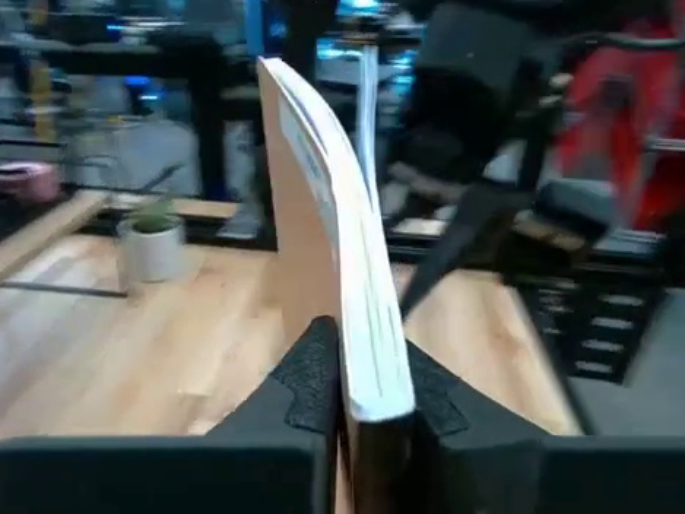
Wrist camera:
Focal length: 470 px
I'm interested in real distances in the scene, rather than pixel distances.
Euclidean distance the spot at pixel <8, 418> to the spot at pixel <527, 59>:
0.504 metres
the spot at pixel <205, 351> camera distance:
0.526 metres
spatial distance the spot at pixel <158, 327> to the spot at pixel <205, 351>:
0.076 metres
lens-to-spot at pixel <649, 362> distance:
1.719 metres
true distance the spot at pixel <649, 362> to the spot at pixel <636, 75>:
1.044 metres
